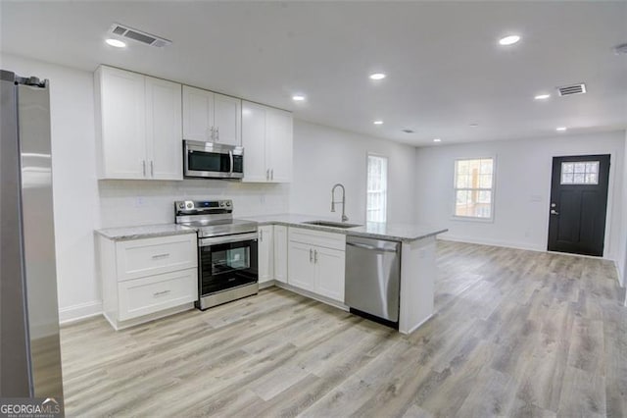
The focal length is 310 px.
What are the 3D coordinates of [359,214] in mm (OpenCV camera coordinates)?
(982, 116, 6758)

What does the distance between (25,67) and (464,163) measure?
8180 mm

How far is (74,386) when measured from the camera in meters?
2.15

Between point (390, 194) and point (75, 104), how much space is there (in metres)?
6.31

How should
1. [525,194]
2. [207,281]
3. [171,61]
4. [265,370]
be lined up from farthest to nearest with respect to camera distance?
[525,194]
[207,281]
[171,61]
[265,370]

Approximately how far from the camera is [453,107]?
440 centimetres

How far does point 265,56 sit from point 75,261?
9.12ft

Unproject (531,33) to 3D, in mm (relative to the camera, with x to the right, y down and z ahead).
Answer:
(1584, -1271, 2277)

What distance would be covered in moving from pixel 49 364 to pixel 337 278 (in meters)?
2.72

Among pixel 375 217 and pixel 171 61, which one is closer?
pixel 171 61

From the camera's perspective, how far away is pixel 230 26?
226cm

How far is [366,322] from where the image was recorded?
3.23m

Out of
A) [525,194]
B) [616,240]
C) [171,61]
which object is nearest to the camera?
[171,61]

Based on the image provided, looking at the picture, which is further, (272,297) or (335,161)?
(335,161)

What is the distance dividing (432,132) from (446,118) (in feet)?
4.50

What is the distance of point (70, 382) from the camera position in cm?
219

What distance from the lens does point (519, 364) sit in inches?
98.2

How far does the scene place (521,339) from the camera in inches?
115

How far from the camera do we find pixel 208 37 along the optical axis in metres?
2.44

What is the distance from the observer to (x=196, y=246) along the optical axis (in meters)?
3.38

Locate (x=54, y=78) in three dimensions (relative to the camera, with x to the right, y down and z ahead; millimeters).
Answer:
(-2495, -1250, 3018)

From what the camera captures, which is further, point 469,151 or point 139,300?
point 469,151

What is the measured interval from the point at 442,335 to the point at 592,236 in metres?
5.44
